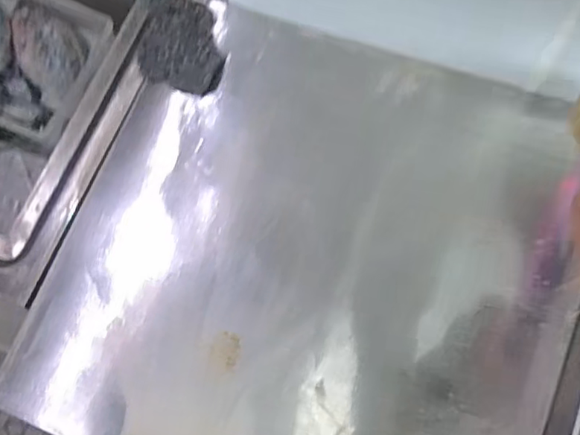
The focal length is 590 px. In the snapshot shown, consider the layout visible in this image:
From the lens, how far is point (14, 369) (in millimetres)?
681

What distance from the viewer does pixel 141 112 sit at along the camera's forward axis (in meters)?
0.77

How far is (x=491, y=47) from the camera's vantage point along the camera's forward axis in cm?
101.7

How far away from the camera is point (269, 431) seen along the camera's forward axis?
25.58 inches

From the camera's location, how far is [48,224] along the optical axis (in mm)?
740

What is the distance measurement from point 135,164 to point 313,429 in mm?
405

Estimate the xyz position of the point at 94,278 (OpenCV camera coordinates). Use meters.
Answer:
(-0.244, 0.076, 0.717)

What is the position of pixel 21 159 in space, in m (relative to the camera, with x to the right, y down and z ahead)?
(-0.466, -0.100, 1.006)

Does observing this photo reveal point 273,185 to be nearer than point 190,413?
No

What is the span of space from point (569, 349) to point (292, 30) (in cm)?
50.9

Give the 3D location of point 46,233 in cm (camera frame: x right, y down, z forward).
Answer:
(-31.1, 2.0, 73.5)

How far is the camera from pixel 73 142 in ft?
2.55

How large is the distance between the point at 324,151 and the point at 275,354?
0.25 metres

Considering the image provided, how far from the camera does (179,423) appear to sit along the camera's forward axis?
2.156ft

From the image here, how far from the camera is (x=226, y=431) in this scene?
2.136 ft

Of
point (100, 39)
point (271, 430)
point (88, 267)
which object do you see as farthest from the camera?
point (100, 39)

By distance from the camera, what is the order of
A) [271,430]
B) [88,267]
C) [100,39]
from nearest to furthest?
[271,430] < [88,267] < [100,39]

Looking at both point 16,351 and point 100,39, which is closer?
point 16,351

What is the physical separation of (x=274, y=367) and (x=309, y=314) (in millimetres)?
78

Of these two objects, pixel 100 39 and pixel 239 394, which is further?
pixel 100 39

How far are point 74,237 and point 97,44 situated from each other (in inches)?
14.58

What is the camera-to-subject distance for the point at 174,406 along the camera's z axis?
66.2cm

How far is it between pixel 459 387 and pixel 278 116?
387 mm
